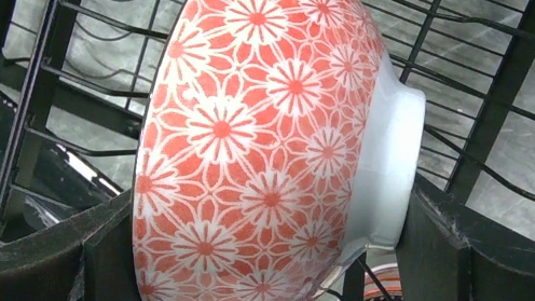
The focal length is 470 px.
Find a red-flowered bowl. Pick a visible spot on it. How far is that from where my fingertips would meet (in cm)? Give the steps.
Where the fingertips would meet: pixel (289, 173), depth ≈ 14.9 cm
Red-flowered bowl: pixel (262, 128), depth ≈ 9.5 cm
Ahead = object depth − fingertip depth = 9.5 − 14.9 = -5.4 cm
Right of the fingertips ≈ -0.3 cm
Down from the fingertips ≈ -1.6 cm
Total distance = √(ahead² + right² + down²) = √((-5.4)² + (-0.3)² + (-1.6)²) = 5.6 cm
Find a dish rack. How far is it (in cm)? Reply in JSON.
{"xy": [524, 52], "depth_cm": 32.8}
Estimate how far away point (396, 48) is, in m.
0.390
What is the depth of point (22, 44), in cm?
40.7
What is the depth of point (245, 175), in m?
0.094
